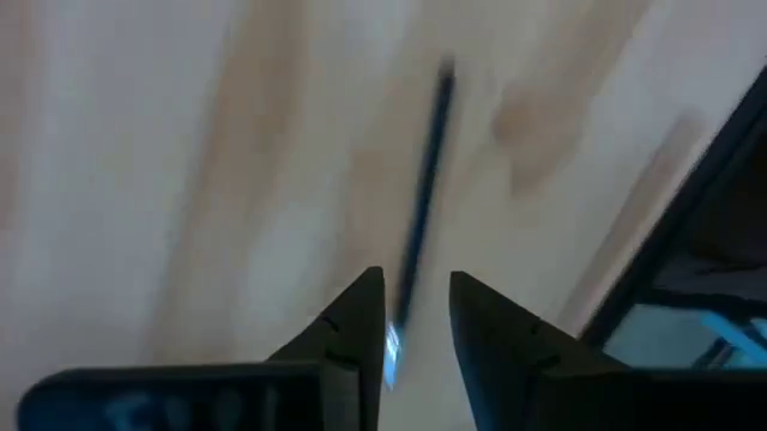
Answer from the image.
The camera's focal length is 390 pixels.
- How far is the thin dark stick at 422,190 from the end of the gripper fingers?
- 0.051 m
